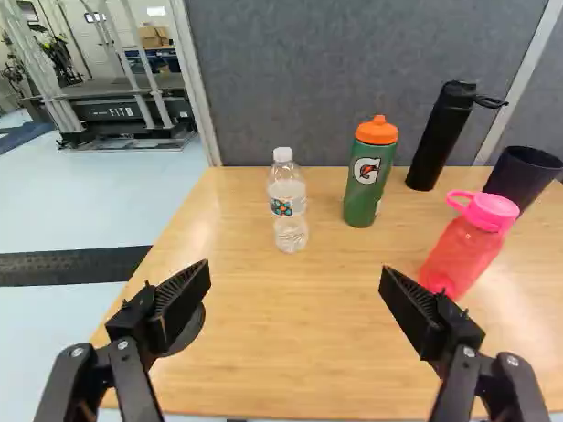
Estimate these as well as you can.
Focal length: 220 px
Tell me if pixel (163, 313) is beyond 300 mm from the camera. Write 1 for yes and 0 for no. 0
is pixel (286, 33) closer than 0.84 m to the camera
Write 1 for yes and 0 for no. 1
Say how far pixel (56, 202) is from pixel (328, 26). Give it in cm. approx. 233.9 cm
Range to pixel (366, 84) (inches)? approx. 22.3 in
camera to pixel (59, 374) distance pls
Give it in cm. approx. 8.9 cm
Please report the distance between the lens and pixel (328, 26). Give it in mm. approx. 503 mm
